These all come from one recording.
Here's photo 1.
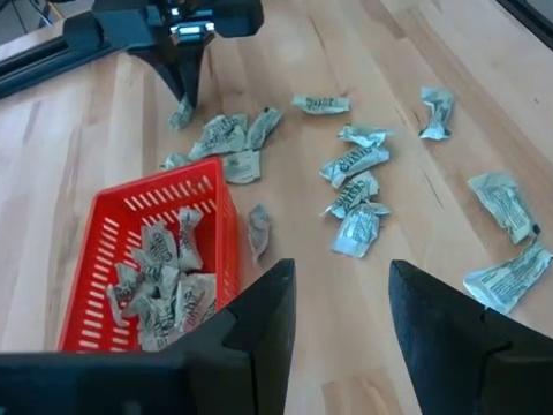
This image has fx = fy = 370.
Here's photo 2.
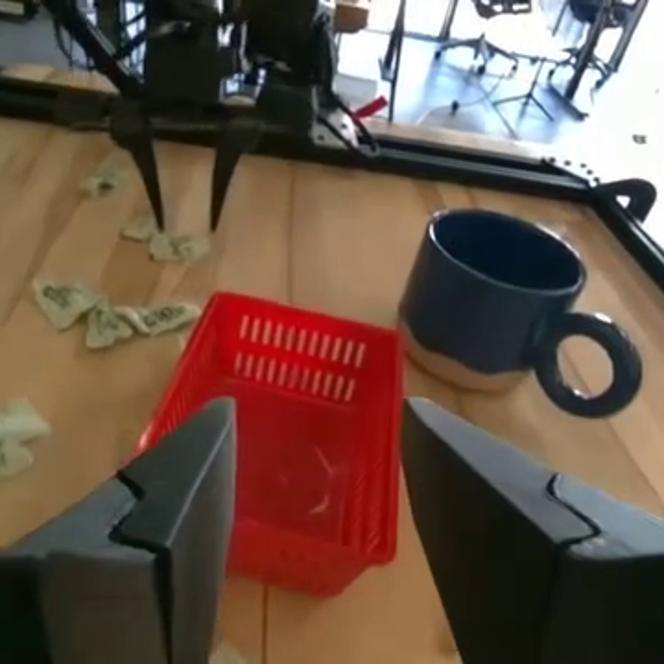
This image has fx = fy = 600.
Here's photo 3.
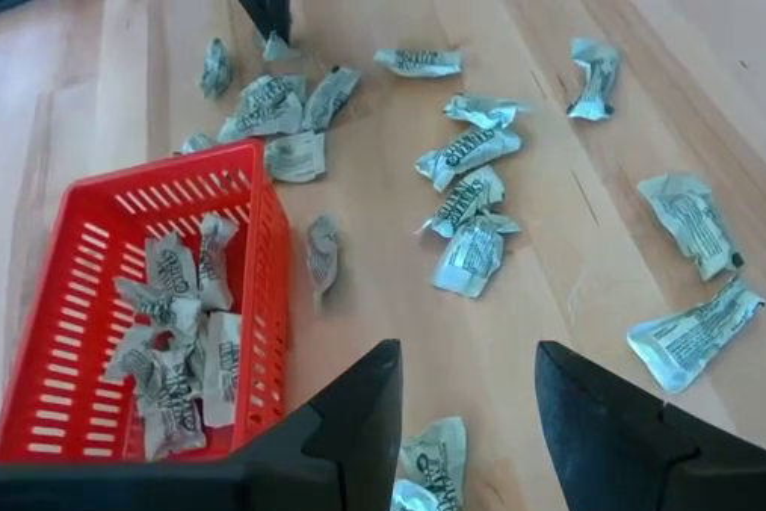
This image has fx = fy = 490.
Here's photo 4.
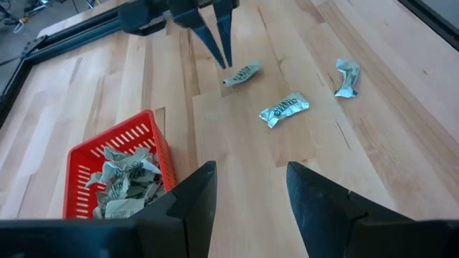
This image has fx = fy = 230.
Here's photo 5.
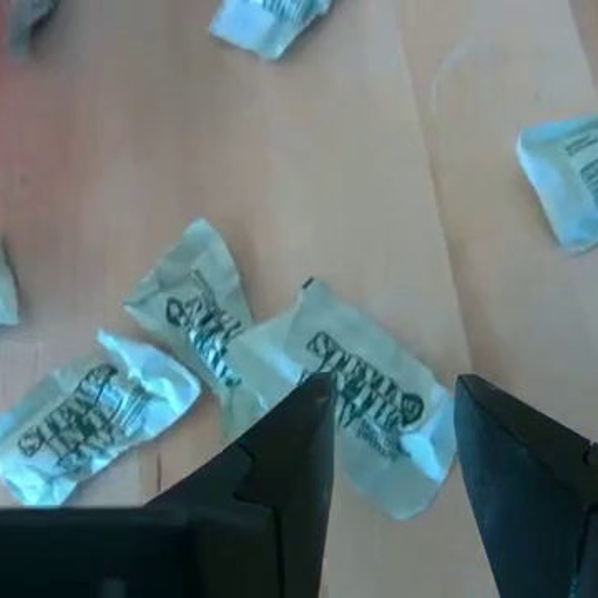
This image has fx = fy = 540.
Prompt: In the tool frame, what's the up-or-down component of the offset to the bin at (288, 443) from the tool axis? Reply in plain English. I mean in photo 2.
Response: The bin at (288, 443) is 12.4 cm down.

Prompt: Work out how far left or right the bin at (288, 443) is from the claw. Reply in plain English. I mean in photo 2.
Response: Just about 0.3 cm left.

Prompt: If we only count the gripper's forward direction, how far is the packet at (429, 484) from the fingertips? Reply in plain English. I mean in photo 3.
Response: Around 6.3 cm to go.

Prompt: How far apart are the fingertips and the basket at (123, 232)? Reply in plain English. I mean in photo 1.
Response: 26.0 cm in a straight line.

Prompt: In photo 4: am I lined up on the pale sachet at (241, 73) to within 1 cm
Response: no

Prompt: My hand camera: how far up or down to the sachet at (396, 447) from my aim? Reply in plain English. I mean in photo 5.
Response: The sachet at (396, 447) is 1.7 cm down.

